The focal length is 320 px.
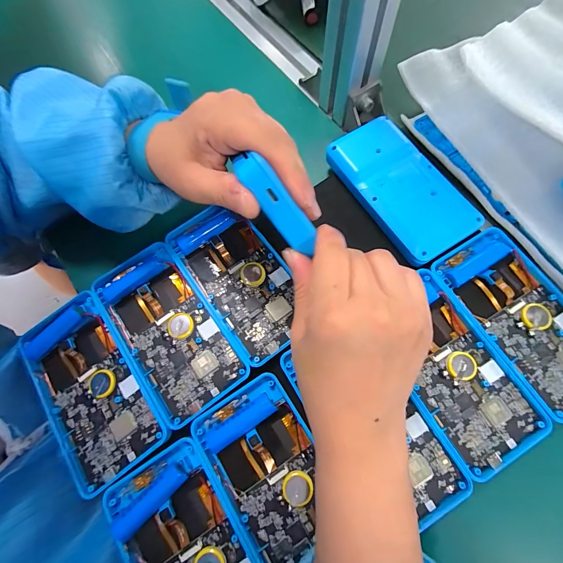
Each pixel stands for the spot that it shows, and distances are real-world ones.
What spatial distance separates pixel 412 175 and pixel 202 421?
26.2cm

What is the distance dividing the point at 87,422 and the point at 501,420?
0.975 ft

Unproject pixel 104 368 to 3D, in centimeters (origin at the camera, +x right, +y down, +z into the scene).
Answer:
(-13.6, 6.6, 24.3)

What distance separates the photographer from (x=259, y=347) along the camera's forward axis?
244 mm

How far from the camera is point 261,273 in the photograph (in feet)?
0.85

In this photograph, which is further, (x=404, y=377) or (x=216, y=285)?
(x=216, y=285)

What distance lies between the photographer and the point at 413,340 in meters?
0.15

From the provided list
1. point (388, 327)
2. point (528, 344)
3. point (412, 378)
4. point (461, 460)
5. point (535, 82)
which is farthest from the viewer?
point (535, 82)

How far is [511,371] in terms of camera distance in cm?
22.8

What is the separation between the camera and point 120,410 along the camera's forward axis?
23.3 cm

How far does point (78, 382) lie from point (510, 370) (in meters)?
0.32

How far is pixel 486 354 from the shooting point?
236 millimetres

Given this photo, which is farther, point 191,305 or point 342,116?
point 342,116

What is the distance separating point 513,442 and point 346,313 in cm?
17.6

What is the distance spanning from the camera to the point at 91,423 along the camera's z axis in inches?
9.18

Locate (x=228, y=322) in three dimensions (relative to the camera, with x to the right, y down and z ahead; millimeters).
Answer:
(-43, 32, 251)

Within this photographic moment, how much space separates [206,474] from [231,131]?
22.1 cm

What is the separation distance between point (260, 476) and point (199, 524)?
5.0cm

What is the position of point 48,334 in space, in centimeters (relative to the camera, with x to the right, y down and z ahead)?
(-18.2, 4.2, 24.7)

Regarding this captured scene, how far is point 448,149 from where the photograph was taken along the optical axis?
1.008 feet

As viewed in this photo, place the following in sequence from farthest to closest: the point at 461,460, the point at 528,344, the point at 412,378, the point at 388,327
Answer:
the point at 528,344 → the point at 461,460 → the point at 412,378 → the point at 388,327

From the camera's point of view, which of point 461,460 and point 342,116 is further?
point 342,116

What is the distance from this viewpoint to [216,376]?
0.784 ft
